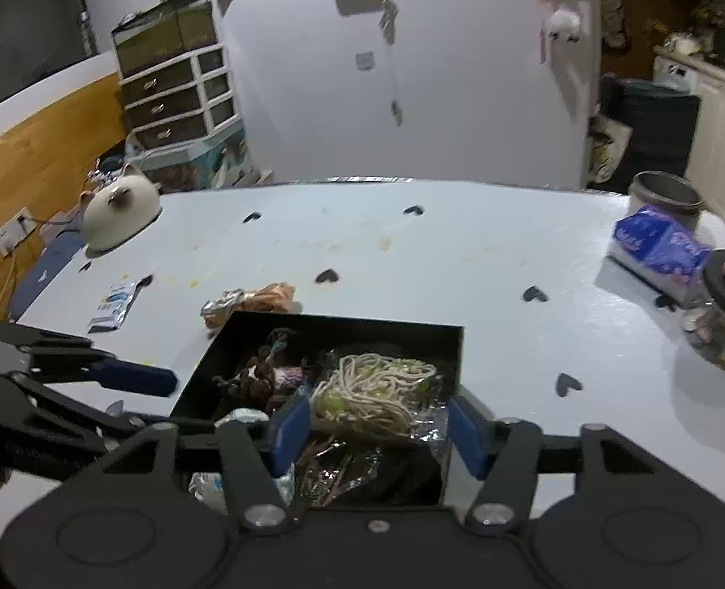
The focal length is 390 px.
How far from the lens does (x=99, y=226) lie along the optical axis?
59.3 cm

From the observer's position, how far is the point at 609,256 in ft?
1.33

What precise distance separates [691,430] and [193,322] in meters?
0.53

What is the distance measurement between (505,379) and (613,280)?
19.4 centimetres

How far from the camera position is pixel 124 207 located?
612 millimetres

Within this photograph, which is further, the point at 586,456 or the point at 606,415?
the point at 606,415

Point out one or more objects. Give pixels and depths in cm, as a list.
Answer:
- black box (441, 357): 28.8 cm
- blue tissue pack (653, 244): 33.8 cm
- pale blue table (427, 252): 46.1 cm
- cat-shaped white pot (120, 213): 60.9 cm
- metal tin (664, 196): 39.9 cm

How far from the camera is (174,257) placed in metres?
0.56

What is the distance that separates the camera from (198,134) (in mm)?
1068

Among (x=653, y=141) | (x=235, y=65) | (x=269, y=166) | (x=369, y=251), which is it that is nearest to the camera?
(x=369, y=251)

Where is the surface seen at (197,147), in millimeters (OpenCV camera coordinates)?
(-506, -448, 1050)

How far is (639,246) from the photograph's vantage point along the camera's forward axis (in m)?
0.35

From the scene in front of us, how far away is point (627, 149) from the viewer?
3.151ft

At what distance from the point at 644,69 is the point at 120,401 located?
3477 millimetres

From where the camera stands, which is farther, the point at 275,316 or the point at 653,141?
the point at 653,141

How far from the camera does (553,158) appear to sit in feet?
3.44

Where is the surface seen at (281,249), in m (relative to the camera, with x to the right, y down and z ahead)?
(-0.108, -0.061, 0.515)

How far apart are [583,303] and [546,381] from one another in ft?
0.37
